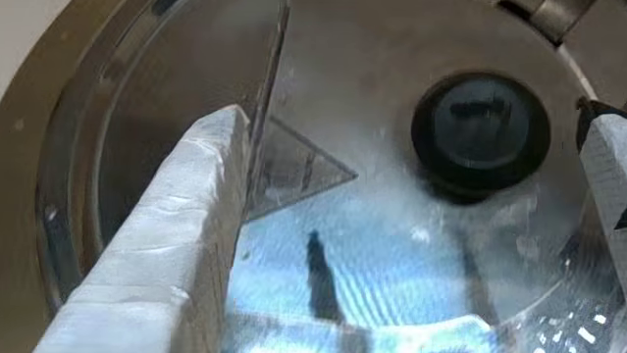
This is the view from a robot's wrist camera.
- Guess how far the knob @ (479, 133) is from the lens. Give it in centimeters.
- Looks like 19.2 centimeters.
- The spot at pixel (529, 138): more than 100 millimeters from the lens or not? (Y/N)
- Y
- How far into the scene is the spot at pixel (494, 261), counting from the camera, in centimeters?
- Maybe 19.5 centimeters.
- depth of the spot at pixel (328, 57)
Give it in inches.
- It's roughly 9.3 inches from the lens.
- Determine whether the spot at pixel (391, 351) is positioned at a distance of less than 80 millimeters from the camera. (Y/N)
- N
